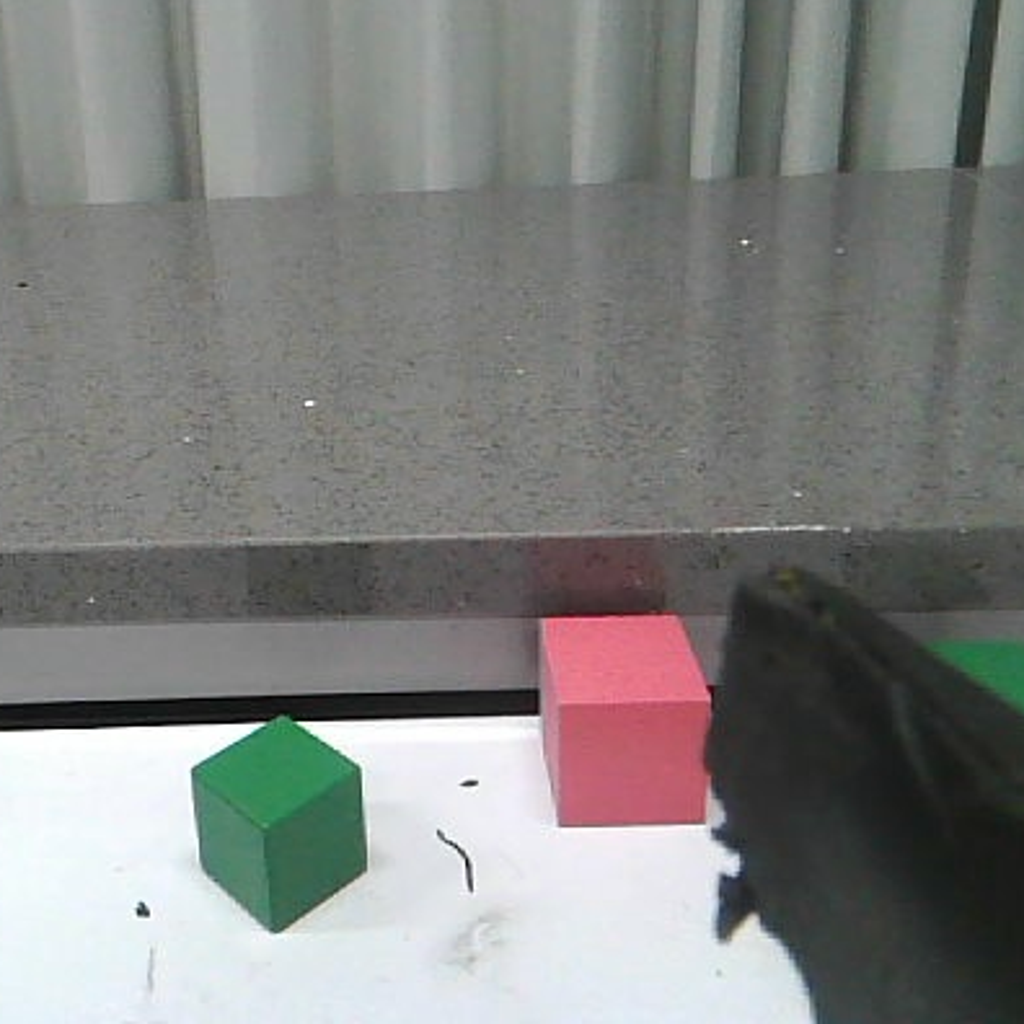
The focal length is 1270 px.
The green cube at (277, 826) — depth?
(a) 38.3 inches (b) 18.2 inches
b
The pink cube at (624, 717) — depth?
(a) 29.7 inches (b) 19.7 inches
b
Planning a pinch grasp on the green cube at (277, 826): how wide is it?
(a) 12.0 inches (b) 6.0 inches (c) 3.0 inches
c
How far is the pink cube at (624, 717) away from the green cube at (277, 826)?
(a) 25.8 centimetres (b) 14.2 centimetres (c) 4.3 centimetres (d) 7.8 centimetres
b
